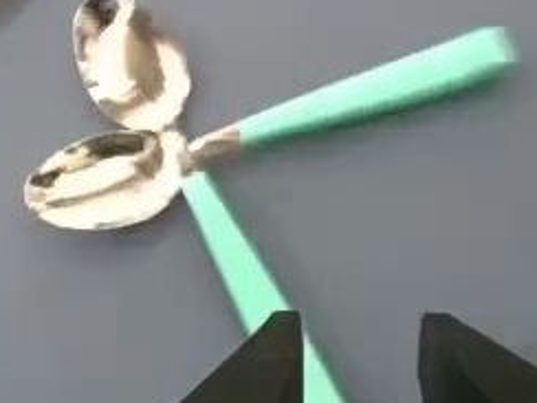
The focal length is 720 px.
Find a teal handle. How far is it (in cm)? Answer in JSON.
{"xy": [461, 64], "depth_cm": 27.7}
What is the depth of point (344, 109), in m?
0.28
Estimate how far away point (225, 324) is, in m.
0.27
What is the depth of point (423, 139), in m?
0.28
